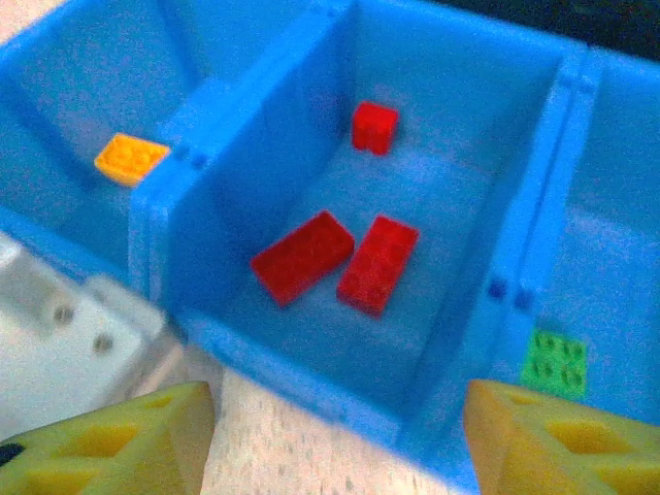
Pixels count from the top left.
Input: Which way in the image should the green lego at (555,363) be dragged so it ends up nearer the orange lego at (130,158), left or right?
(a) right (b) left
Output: b
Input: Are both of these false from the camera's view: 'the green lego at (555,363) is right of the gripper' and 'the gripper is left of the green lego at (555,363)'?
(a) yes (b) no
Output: b
